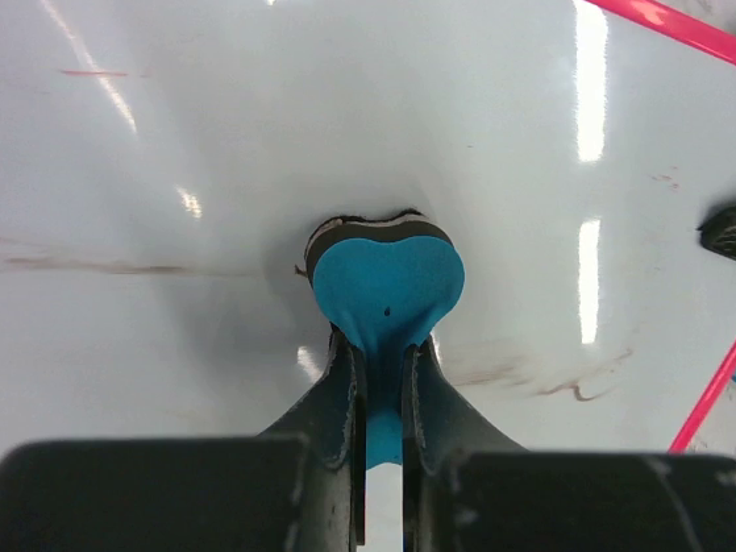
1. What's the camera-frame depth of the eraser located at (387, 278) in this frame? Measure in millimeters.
About 122 mm.
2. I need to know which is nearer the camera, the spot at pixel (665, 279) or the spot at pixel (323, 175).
The spot at pixel (323, 175).
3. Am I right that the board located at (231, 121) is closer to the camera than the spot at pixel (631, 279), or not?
Yes.
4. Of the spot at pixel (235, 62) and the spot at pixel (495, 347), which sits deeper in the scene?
The spot at pixel (495, 347).
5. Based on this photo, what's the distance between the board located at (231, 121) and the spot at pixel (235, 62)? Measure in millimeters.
About 14 mm.
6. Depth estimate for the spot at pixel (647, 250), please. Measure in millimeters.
About 156 mm.
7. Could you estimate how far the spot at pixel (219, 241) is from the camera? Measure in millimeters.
About 138 mm.
